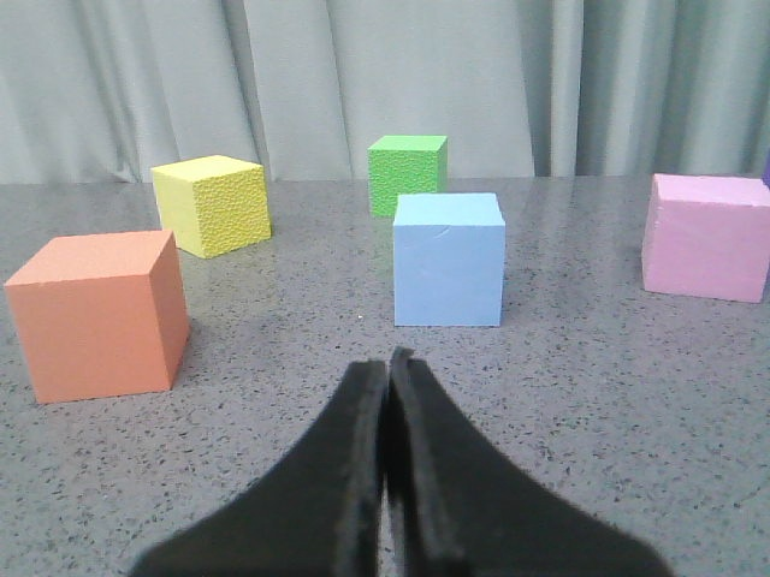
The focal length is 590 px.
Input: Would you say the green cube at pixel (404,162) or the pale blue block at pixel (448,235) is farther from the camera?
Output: the green cube
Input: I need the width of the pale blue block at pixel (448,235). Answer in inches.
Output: 2.3 inches
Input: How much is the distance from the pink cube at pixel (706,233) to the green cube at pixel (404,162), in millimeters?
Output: 238 millimeters
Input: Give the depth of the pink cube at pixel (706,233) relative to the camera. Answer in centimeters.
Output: 34.2 centimeters
